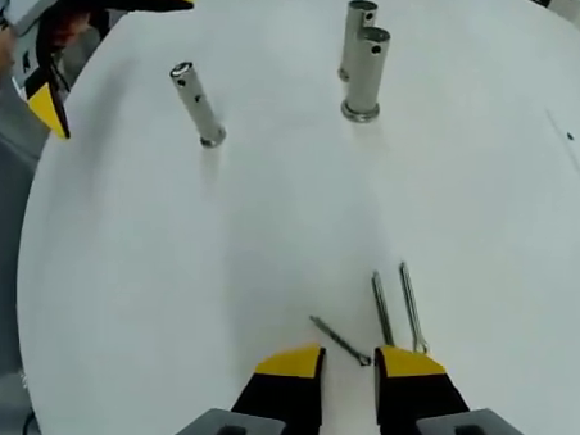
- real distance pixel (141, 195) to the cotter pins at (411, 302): 188 mm.
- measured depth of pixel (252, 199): 163 mm.
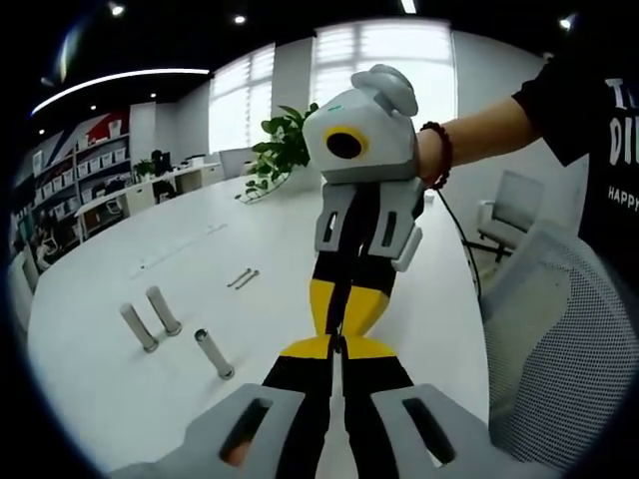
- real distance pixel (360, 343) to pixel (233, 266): 303 mm.
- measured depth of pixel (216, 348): 145 mm.
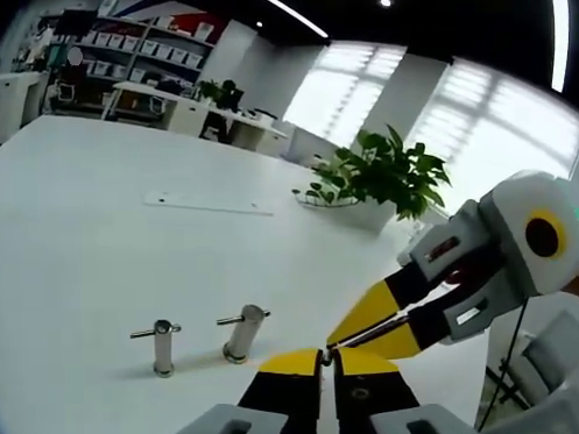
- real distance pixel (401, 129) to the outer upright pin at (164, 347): 2975 mm.
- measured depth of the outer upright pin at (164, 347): 144 mm.
